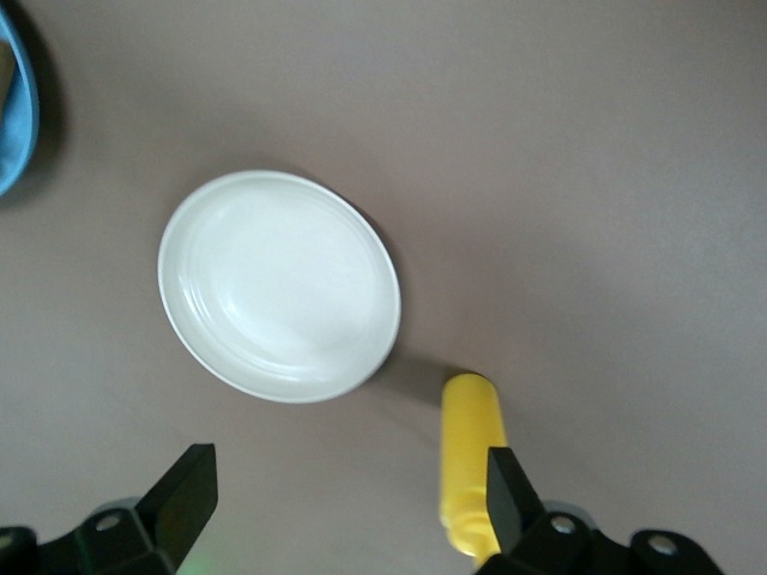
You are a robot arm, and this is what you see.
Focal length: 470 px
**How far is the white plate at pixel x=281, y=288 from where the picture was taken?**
388 millimetres from the camera.

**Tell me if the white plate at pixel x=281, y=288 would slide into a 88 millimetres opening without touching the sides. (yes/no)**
no

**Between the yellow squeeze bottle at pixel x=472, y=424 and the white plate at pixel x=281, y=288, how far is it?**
About 189 millimetres.

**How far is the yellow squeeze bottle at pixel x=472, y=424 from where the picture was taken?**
350 millimetres, roughly.

